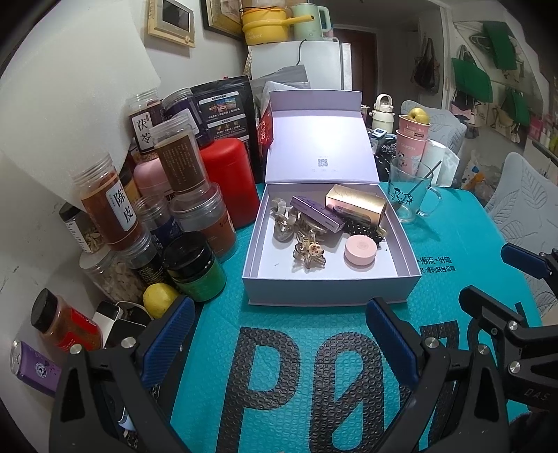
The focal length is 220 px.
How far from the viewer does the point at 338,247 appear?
33.7cm

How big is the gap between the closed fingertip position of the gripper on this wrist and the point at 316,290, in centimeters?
12.5

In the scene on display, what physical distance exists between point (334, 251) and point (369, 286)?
10.8 centimetres

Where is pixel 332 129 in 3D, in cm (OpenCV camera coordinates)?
(12.1, -23.9, 42.5)

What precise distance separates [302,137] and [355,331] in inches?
15.06

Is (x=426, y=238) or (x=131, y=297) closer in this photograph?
(x=131, y=297)

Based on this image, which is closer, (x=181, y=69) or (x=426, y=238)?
(x=426, y=238)

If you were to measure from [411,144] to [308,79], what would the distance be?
72.0 cm

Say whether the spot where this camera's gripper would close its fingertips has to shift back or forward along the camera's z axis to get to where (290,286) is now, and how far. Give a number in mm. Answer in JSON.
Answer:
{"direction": "forward", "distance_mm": 112}

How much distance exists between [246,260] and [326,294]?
0.106 meters

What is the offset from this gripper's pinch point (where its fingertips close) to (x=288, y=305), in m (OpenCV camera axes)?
(0.015, 0.056, 0.139)

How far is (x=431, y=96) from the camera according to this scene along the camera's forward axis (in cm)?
139.1

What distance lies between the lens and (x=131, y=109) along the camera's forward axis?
0.231 m

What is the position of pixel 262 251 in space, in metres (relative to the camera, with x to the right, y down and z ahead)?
(-0.024, 0.025, 0.345)

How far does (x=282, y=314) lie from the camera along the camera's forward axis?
264mm

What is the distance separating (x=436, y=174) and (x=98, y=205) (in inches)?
27.23

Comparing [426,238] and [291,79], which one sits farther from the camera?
[291,79]

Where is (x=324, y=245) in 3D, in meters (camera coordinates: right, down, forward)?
(0.076, 0.015, 0.344)

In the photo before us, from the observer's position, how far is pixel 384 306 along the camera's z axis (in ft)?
0.307

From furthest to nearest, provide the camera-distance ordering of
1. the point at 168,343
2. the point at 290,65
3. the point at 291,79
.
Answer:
the point at 290,65
the point at 291,79
the point at 168,343

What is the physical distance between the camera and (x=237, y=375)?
20.6 centimetres

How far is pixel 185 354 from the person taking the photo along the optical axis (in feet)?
0.747

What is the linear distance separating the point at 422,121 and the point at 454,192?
0.690 feet

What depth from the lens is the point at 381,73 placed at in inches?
99.47

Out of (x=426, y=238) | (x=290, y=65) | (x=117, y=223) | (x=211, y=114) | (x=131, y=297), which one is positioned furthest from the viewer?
(x=290, y=65)

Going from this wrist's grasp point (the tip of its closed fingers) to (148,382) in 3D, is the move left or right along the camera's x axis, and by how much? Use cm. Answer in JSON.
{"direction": "left", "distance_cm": 4.7}

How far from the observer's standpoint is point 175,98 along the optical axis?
28.0 centimetres
